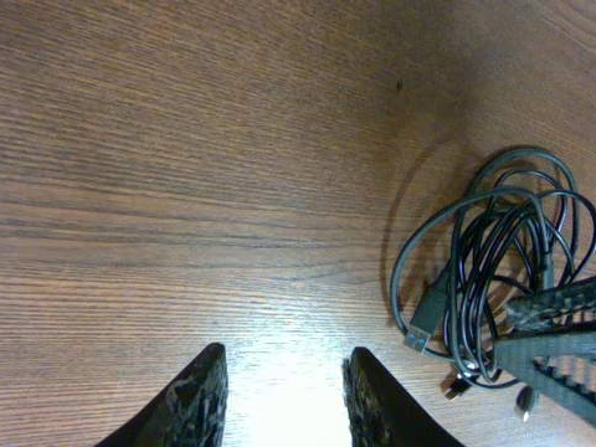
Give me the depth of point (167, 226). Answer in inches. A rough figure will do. approx. 6in
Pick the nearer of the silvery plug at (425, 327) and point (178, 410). point (178, 410)
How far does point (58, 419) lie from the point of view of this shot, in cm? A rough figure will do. approx. 16cm
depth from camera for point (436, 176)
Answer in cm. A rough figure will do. approx. 23cm
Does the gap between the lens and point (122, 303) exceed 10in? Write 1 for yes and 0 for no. 0
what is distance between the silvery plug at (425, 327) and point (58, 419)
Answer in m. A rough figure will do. approx. 0.19m
